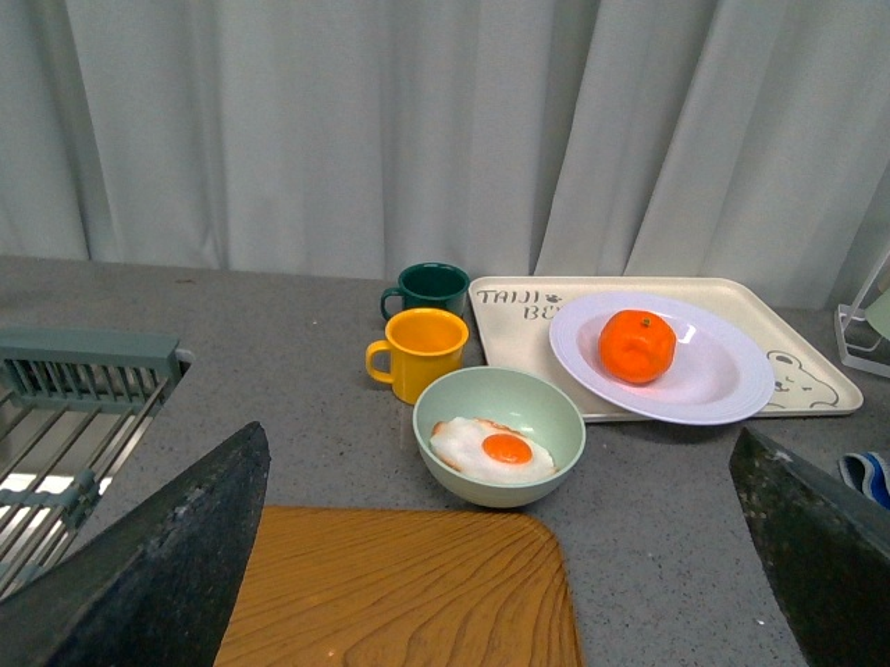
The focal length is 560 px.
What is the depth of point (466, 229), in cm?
69.4
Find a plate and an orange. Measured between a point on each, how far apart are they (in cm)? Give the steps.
Plate: pixel (718, 381), depth ~ 57.9 cm
Orange: pixel (637, 341), depth ~ 54.2 cm
Offset across the image ~ 10.7 cm
Depth offset = 57.9 - 54.2 = 3.7 cm
Distance = sqrt(offset across the image**2 + depth offset**2) = sqrt(10.7**2 + 3.7**2) = 11.3 cm
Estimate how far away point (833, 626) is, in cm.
7.7
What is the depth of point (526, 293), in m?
0.703
